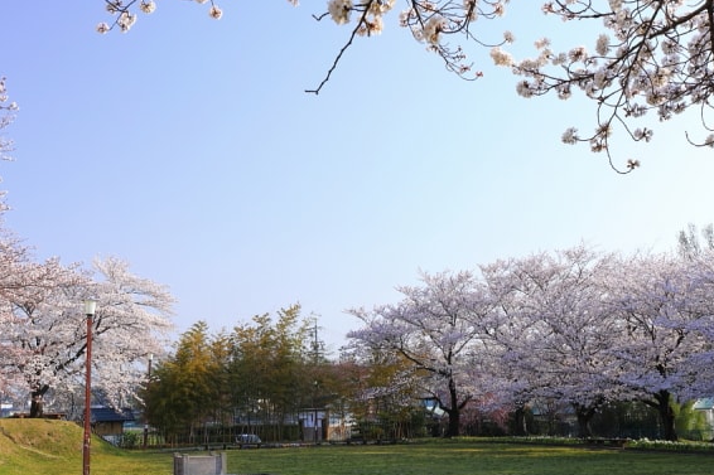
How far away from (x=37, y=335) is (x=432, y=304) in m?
17.9

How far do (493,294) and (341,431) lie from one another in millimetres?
10190

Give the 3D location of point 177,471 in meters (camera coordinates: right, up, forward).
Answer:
(-3.70, -4.81, 16.36)

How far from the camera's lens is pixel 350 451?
94.2ft

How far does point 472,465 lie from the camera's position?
21327mm

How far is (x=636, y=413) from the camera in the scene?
111 feet

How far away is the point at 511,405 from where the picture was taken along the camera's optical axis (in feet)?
117

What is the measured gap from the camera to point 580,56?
17.0 feet

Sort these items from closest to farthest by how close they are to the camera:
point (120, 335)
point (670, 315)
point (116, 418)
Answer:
point (670, 315) → point (120, 335) → point (116, 418)

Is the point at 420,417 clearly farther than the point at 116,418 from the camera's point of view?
No

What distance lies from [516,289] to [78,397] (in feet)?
70.4

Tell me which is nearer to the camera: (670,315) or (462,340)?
(670,315)

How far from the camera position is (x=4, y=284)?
13032 millimetres

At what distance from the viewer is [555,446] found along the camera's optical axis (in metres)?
30.6

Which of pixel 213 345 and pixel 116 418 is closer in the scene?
pixel 213 345

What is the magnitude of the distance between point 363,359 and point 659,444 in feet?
54.7

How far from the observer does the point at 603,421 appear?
3421 centimetres

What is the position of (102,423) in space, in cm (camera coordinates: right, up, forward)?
(-1487, -1089, 4624)

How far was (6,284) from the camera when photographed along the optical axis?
519 inches

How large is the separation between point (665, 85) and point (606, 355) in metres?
26.0

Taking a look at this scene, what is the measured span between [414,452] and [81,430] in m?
12.4

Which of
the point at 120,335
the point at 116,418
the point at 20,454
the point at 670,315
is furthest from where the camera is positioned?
the point at 116,418

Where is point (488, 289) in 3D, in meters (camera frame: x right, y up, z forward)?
(6.31, -2.47, 38.55)
